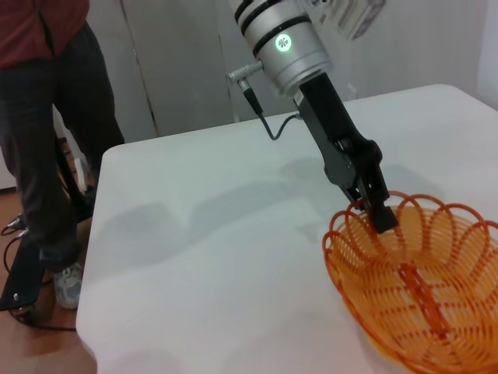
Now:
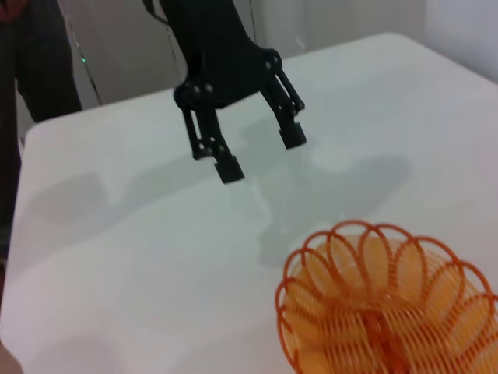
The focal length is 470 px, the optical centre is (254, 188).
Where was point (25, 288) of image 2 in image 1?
[100, 299]
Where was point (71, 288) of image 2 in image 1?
[141, 301]
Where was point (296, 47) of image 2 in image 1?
[347, 91]
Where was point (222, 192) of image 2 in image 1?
[278, 224]
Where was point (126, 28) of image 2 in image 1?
[186, 68]
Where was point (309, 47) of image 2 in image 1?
[360, 92]
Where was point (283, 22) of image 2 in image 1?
[335, 69]
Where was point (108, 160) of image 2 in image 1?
[175, 189]
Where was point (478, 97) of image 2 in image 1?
out of view
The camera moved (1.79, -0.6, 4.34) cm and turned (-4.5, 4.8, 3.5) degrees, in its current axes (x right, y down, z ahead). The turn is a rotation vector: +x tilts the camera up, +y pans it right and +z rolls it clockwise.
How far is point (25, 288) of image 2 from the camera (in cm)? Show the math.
In image 1: (100, 299)
Lens distortion: small
With the camera's turn undone = (100, 299) rotated by (4.5, -4.8, -3.5) degrees = (64, 274)
Parallax in x = 64 − 25 = 39 px
Pixels from centre = 64 − 254 = -190 px
Depth = (focal length × move right − pixels from centre × move ahead) / parallax = (470 × 1.79 − (-190) × 4.34) / 39 = (841.3 − (-824.6)) / 39 = 1665.9 / 39 = 42.7 cm
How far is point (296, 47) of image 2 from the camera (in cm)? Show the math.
In image 1: (347, 91)
Lens distortion: small
With the camera's turn undone = (347, 91) rotated by (4.5, -4.8, -3.5) degrees = (301, 49)
Parallax in x = 301 − 296 = 5 px, too small to triangulate
Estimated depth ≈ 138.9 cm
